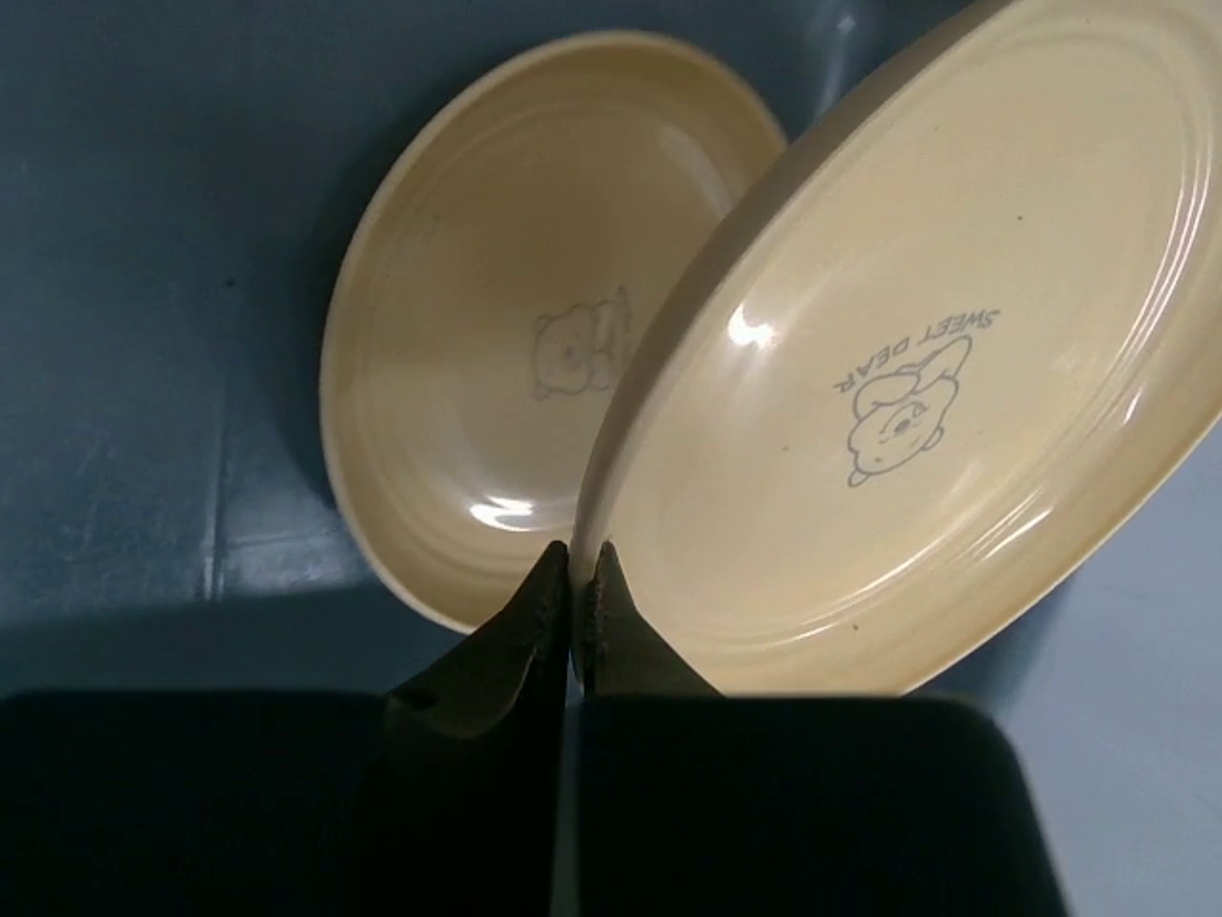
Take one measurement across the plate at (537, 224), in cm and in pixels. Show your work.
True size ≈ 16.6 cm
Edges: (365, 557), (655, 36)
Apparent size = √((655 − 365)² + (557 − 36)²) = 596 px
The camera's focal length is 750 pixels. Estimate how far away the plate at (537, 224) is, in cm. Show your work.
Distance from the camera = focal length × true size ÷ apparent size = 750 × 16.6 ÷ 596 = 20.9 cm
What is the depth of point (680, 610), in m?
0.174
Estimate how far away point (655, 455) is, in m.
0.141
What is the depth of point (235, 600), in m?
0.219
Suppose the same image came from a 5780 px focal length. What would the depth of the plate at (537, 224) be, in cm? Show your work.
Distance from the camera = focal length × true size ÷ apparent size = 5780 × 16.6 ÷ 596 = 161.0 cm
